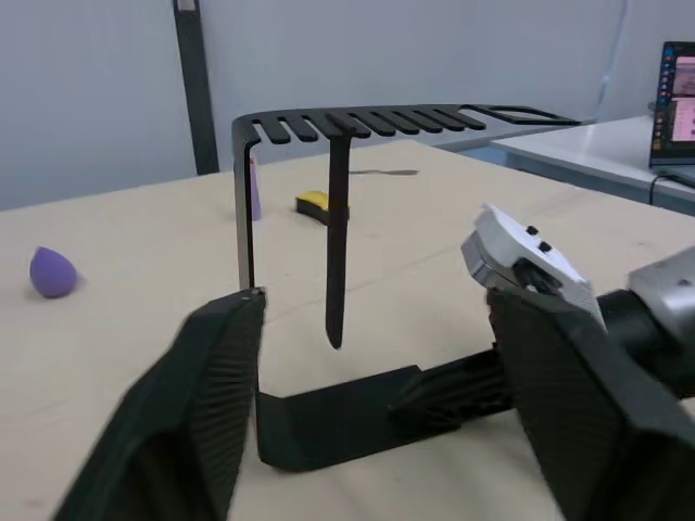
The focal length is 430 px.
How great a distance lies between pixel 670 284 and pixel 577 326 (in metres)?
0.17

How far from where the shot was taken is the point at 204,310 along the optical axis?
0.262 feet

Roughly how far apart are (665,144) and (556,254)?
92.0 cm

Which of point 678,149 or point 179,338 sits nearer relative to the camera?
point 179,338

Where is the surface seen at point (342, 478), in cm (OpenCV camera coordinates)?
(-0.3, 12.2, 23.7)

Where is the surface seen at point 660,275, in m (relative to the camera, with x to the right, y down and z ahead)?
(0.152, 0.008, 0.206)

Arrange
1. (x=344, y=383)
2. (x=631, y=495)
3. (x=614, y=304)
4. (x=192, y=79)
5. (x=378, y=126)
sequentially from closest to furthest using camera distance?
(x=631, y=495) < (x=378, y=126) < (x=614, y=304) < (x=344, y=383) < (x=192, y=79)

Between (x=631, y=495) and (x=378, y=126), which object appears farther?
(x=378, y=126)

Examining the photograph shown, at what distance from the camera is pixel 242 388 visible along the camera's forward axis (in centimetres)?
7.8

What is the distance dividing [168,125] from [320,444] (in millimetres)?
722

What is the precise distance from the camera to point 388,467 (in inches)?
9.47

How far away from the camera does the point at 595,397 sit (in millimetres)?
60

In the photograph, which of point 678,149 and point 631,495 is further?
point 678,149

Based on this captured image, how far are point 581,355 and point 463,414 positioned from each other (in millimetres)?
204

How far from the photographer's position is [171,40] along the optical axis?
2.448 feet

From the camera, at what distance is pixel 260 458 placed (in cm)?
24.5

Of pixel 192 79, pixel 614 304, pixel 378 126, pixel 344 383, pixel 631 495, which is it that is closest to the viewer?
pixel 631 495

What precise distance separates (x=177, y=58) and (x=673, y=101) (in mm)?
977

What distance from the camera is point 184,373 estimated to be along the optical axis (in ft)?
0.20

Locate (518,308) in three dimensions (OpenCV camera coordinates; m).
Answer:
(0.034, 0.010, 0.085)

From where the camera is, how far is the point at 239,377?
7.6cm

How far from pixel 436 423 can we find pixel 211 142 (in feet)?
2.37

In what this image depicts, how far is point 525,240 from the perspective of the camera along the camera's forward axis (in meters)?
0.20
